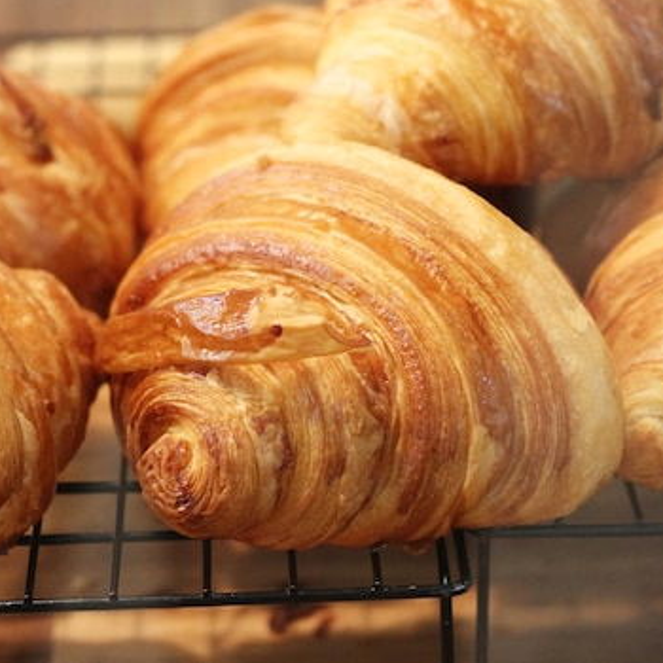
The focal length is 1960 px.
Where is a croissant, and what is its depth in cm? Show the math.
Position in the image: (353, 358)
Edges: (107, 324), (614, 396)
Size in the image = sqrt((614 - 107)^2 + (396 - 324)^2) = 512 px
Actual size: about 11.0 cm
Distance from the camera = focal length * actual size / size in the image = 1960 * 11.0 / 512 = 42.1 cm
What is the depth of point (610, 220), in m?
0.497
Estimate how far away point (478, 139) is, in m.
0.479
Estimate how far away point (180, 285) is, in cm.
43.9
